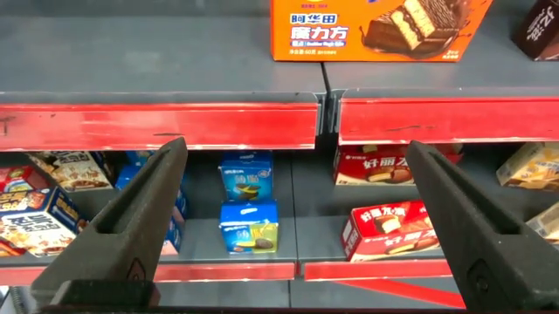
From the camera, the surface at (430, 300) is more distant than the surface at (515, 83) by 22.6 inches.
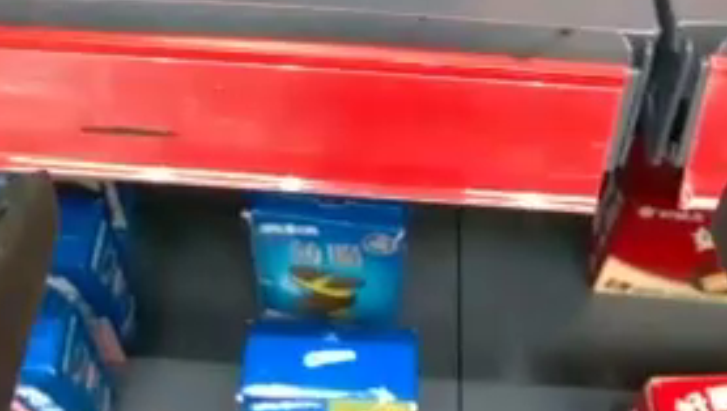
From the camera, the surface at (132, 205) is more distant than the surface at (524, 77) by 17.7 inches.
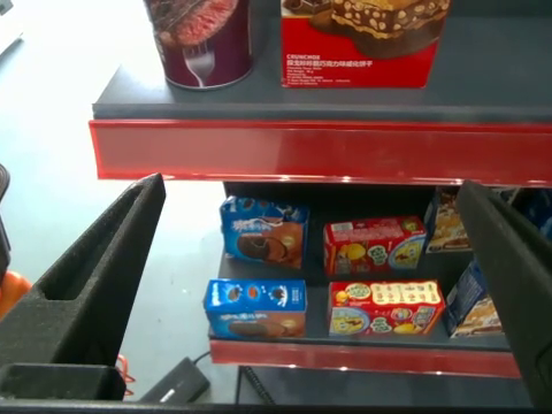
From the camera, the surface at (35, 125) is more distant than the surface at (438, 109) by 69.9 inches.
